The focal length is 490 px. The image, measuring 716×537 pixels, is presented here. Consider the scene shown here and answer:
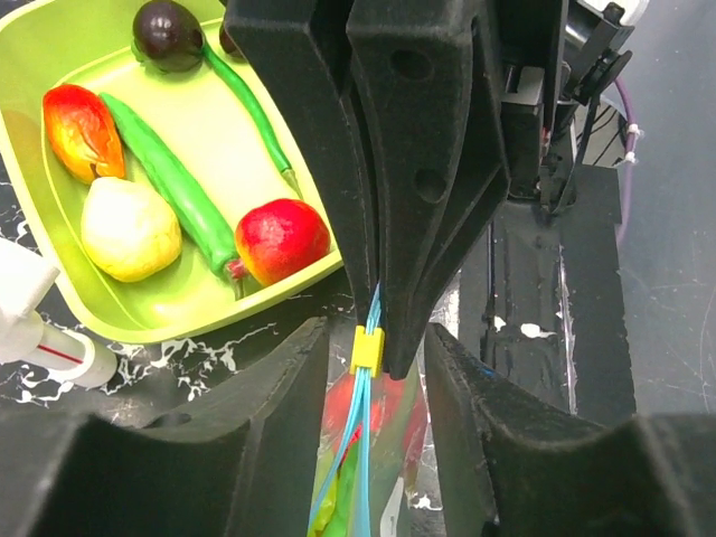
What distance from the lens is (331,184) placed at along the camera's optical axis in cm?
12.9

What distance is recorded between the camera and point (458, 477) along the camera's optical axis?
87 millimetres

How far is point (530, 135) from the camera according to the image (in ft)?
0.450

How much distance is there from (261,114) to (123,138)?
131 mm

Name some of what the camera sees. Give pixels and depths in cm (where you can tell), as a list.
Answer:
- red apple (281, 239): 37.0 cm
- lime-green tray (173, 314)

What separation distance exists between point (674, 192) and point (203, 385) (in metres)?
0.484

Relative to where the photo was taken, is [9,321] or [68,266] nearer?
[9,321]

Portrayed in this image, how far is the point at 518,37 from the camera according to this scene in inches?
4.80

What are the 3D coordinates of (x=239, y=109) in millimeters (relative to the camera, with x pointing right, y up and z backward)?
(-120, 162, -500)

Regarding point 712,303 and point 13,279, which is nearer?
point 13,279

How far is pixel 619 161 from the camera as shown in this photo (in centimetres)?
48.6

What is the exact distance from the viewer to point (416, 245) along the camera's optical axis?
0.129 metres

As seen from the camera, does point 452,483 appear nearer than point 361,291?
Yes

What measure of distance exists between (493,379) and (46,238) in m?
0.364

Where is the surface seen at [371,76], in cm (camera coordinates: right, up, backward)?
(0.3, 3.8, -9.5)

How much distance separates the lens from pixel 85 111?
0.439 m

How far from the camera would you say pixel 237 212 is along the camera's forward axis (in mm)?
454

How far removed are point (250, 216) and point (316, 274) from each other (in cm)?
7.7
